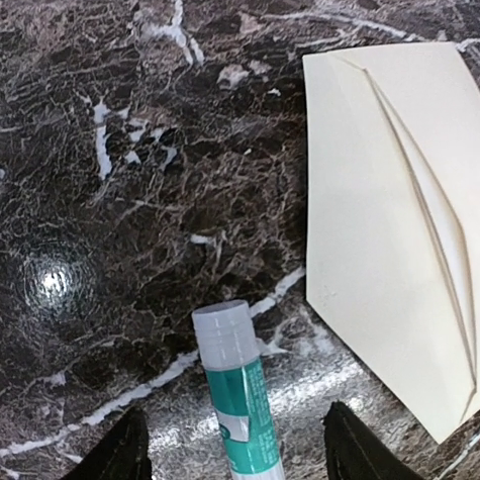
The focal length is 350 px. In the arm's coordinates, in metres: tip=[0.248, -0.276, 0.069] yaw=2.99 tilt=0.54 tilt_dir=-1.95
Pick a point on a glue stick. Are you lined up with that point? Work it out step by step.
Glue stick: pixel (236, 389)
Spot straight below the gripper: (226, 388)
Error right in the image ≈ 0.004 m
Error up in the image ≈ 0.000 m
Image right, in the arm's axes = (cos(yaw), sin(yaw)) = (cos(2.99), sin(2.99)) = (-0.989, 0.151)
Image up, in the arm's axes = (-sin(yaw), cos(yaw)) = (-0.151, -0.989)
Move = error right · image right + error up · image up = 0.004 · (-0.989, 0.151) + 0.000 · (-0.151, -0.989) = (-0.004, 0.001) m
Goal = tip + move = (0.248, -0.276) + (-0.004, 0.001) = (0.244, -0.275) m
Distance to move = √((-0.004)² + 0.001²) = 0.004 m
Lined up (within 0.02 m)? 0.004 < 0.02, so yes
